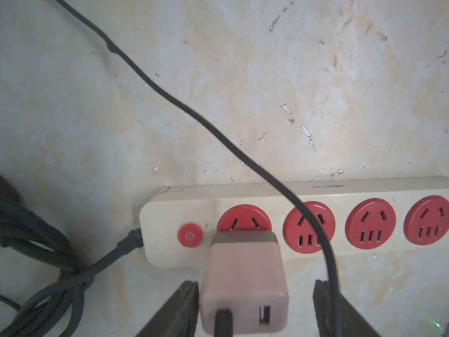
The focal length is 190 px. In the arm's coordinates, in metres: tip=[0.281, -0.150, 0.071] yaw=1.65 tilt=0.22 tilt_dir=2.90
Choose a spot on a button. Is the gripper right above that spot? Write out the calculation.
Button: pixel (191, 233)
Where the gripper would land: (250, 285)
Gap right in the image ≈ -0.035 m
Gap up in the image ≈ 0.010 m
Image right, in the arm's axes = (cos(yaw), sin(yaw)) = (cos(1.65), sin(1.65)) = (-0.079, 0.997)
Image up, in the arm's axes = (-sin(yaw), cos(yaw)) = (-0.997, -0.079)
Move = gap right × image right + gap up × image up = -0.035 × (-0.079, 0.997) + 0.010 × (-0.997, -0.079) = (-0.007, -0.036) m
New position = tip + move = (0.281, -0.150) + (-0.007, -0.036) = (0.274, -0.186) m
Distance to move = √((-0.007)² + (-0.036)²) = 0.037 m
Lined up (within 0.02 m)? 0.037 ≥ 0.02, so no
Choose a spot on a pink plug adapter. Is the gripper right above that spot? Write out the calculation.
Pink plug adapter: pixel (243, 286)
Where the gripper would land: (250, 285)
Gap right in the image ≈ -0.004 m
Gap up in the image ≈ 0.011 m
Image right, in the arm's axes = (cos(yaw), sin(yaw)) = (cos(1.65), sin(1.65)) = (-0.079, 0.997)
Image up, in the arm's axes = (-sin(yaw), cos(yaw)) = (-0.997, -0.079)
Move = gap right × image right + gap up × image up = -0.004 × (-0.079, 0.997) + 0.011 × (-0.997, -0.079) = (-0.011, -0.005) m
New position = tip + move = (0.281, -0.150) + (-0.011, -0.005) = (0.270, -0.155) m
Distance to move = √((-0.011)² + (-0.005)²) = 0.012 m
Lined up (within 0.02 m)? 0.012 < 0.02, so yes
